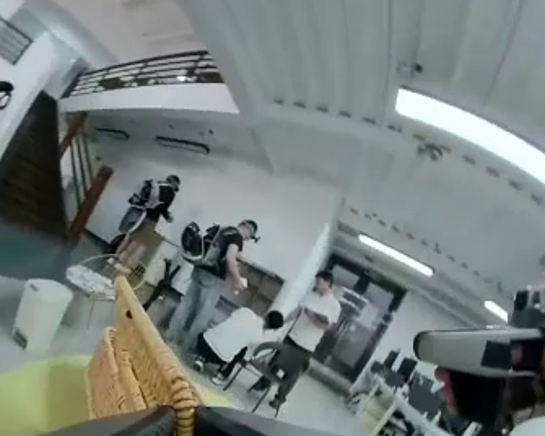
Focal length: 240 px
**How far off is the spot at (230, 65) from whoever took this picture? Use a full sentence.**
From the lens, the spot at (230, 65) is about 7.3 ft away.

**The spot at (152, 262) is less than 4 ft from camera, true? (yes/no)**
No

**What's farther from the viewpoint: the spot at (254, 402) or the spot at (239, 101)? Use a full sentence.**
Of the two, the spot at (254, 402) and the spot at (239, 101), the farther is the spot at (239, 101).

